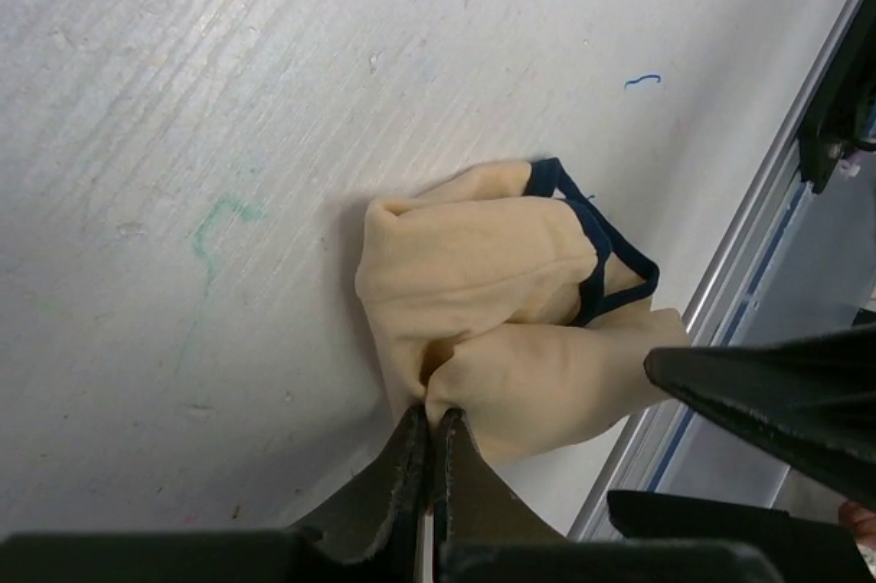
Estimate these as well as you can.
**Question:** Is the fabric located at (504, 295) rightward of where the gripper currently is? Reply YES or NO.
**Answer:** YES.

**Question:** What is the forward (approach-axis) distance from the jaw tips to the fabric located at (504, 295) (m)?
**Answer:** 0.020m.

